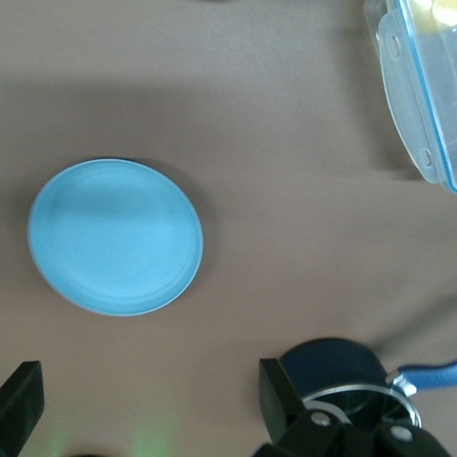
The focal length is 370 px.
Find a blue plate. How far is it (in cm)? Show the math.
Position in the image: (115, 242)
Endpoints: (29, 237), (202, 237)
Span in the image = 202 - 29 = 173 px
Actual span ≈ 20.6 cm
Distance = focal length × actual span / span in the image = 370 × 20.6 / 173 = 44.1 cm
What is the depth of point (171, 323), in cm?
49.7
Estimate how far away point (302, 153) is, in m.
0.397
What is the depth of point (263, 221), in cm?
43.2
